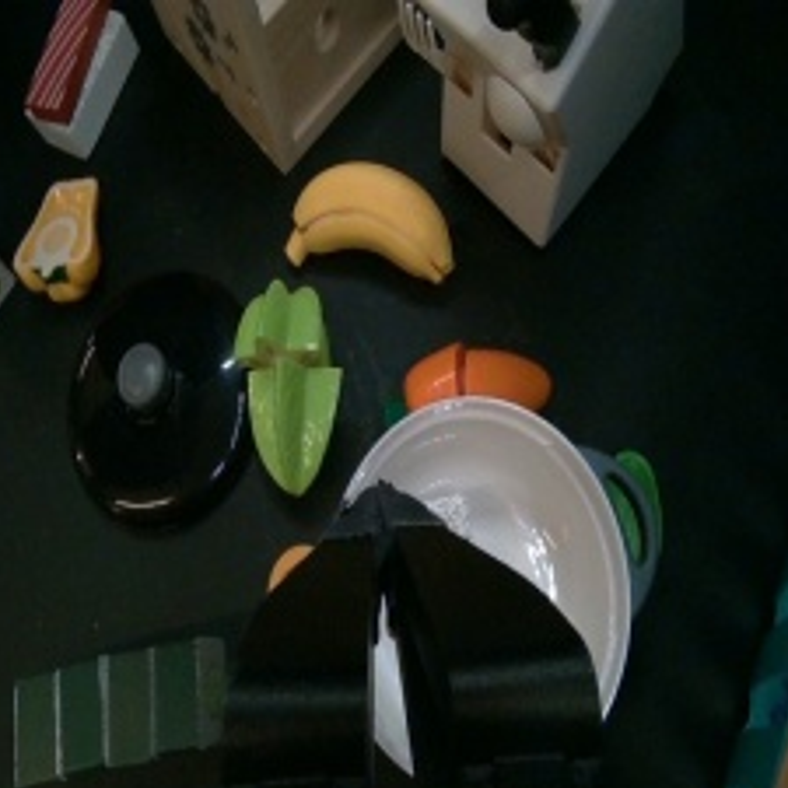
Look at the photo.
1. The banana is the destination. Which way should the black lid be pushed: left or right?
Right.
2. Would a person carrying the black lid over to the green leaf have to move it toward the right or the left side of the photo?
Right.
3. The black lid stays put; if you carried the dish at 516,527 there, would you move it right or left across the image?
Left.
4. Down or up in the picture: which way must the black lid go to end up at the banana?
Up.
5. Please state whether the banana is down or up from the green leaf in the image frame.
Up.
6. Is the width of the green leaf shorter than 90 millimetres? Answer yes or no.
Yes.
